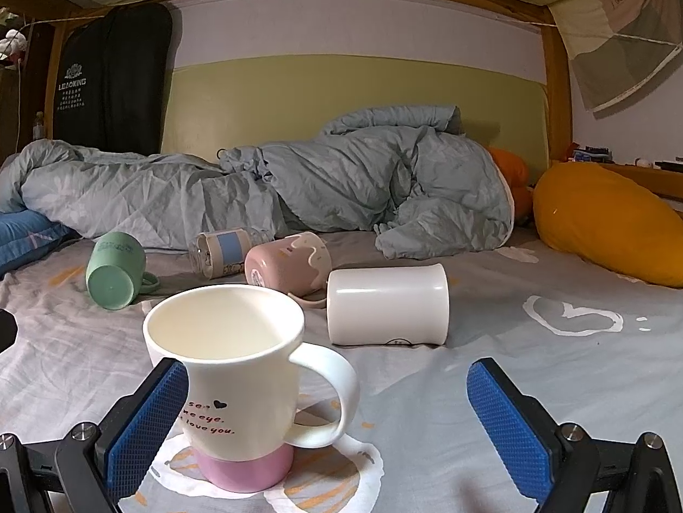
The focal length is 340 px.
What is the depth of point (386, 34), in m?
0.948
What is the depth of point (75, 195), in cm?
60.2
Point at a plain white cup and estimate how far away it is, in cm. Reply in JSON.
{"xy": [387, 304], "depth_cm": 29.5}
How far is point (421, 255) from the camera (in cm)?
60.4
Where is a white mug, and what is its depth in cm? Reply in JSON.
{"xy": [236, 336], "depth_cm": 18.4}
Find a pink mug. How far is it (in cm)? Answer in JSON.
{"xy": [294, 265], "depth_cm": 41.0}
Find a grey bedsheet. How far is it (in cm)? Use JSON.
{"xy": [411, 511], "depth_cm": 13.6}
